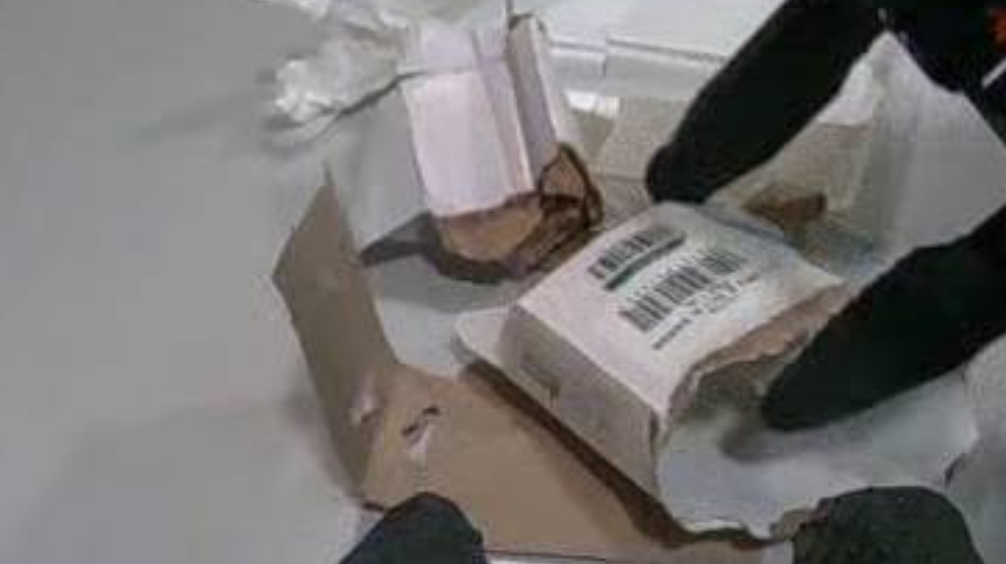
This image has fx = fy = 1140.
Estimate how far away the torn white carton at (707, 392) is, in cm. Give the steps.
Physical size ≈ 6.6 cm
Edges: (634, 482), (812, 265)
Size in the image = sqrt((812 - 634)^2 + (482 - 265)^2) = 281 px
Distance from the camera = focal length * physical size / size in the image = 1140 * 6.6 / 281 = 26.8 cm
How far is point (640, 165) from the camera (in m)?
0.359
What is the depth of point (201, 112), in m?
0.412
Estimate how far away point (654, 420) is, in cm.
25.2
